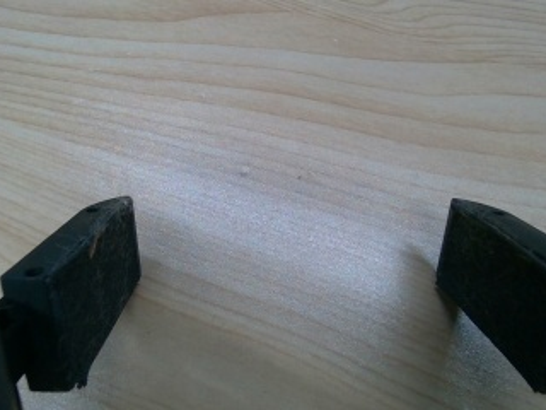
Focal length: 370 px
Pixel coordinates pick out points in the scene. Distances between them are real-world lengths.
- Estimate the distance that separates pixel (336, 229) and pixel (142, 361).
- Roughly 62 millimeters
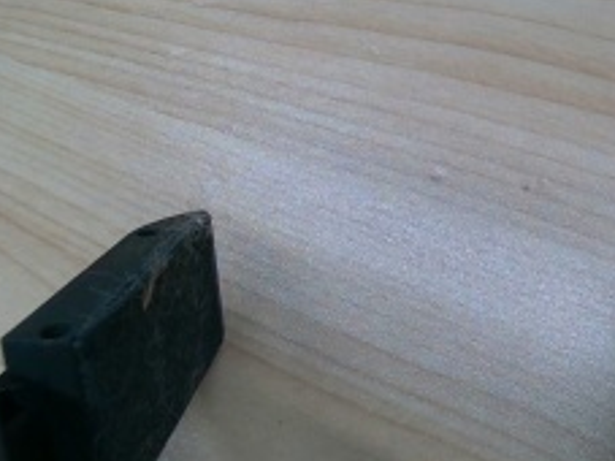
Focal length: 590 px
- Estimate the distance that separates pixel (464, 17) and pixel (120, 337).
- Roughly 102 millimeters
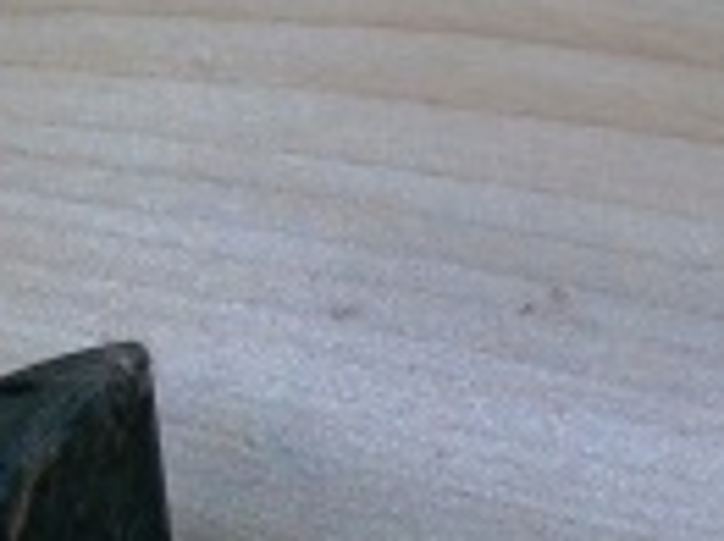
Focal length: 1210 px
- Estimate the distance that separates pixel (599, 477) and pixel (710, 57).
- Roughly 49 millimeters
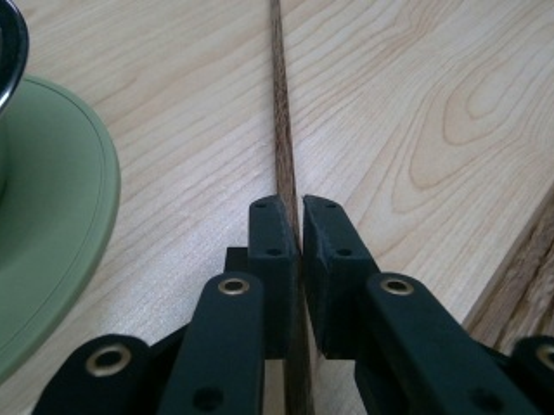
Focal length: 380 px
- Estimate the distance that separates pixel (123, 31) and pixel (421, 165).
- Roughly 163 millimeters
